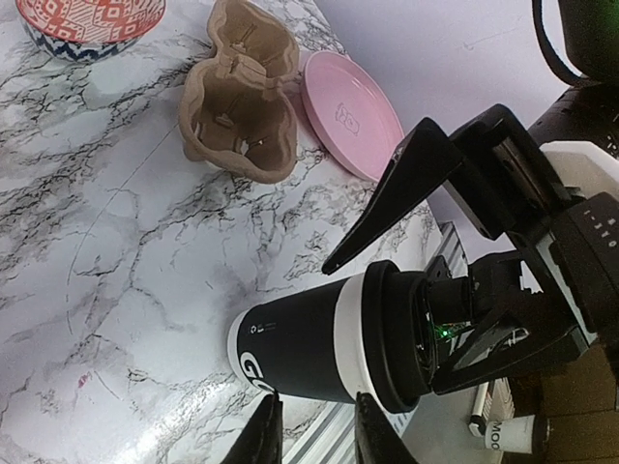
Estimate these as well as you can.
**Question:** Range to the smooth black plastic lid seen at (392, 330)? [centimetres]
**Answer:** around 14.2 centimetres

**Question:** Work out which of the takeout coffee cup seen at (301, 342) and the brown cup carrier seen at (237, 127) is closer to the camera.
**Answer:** the takeout coffee cup

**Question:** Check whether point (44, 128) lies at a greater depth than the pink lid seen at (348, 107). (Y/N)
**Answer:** N

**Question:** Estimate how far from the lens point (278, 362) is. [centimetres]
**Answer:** around 17.6 centimetres

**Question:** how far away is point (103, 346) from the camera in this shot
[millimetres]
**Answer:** around 164 millimetres

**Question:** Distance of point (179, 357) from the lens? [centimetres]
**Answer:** around 19.7 centimetres

